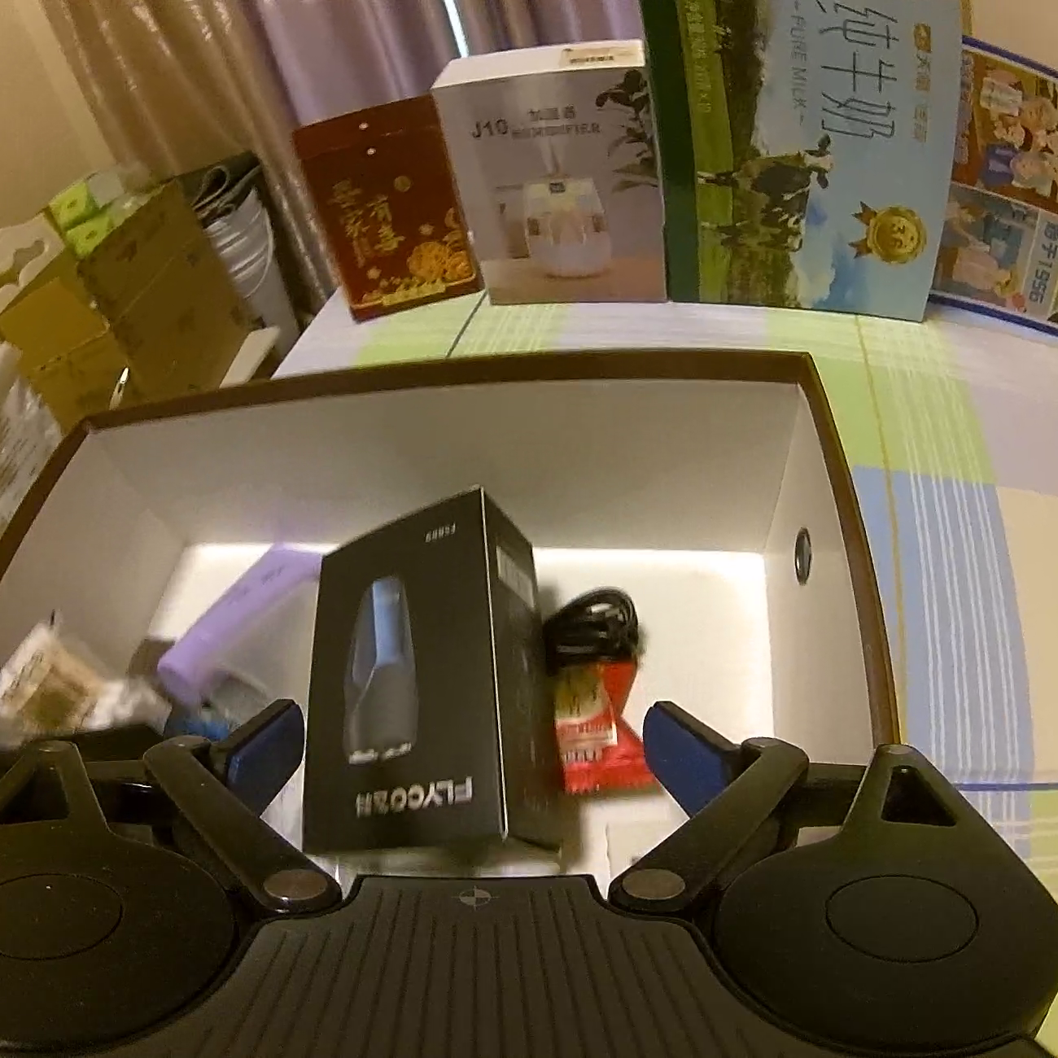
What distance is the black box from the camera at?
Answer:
18.5 cm
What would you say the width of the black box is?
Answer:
8.6 cm
